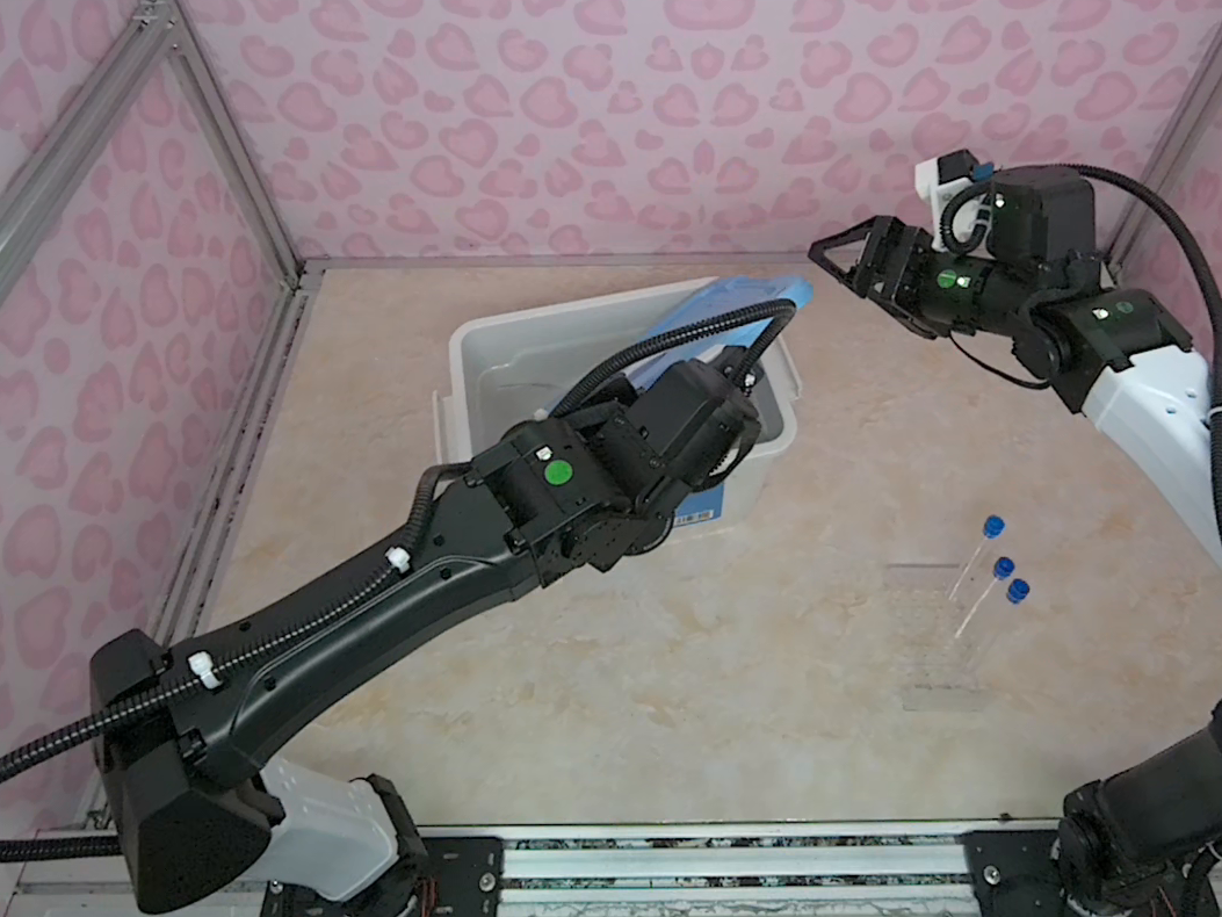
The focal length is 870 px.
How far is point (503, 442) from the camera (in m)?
0.494
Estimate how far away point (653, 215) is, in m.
1.218
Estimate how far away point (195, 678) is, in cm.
41.0
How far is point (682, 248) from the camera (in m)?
1.264
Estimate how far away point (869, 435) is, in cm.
104.8
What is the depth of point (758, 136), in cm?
111.6
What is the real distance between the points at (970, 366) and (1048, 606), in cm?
39.2
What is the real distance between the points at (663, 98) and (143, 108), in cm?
58.0
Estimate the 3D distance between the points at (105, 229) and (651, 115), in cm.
61.6
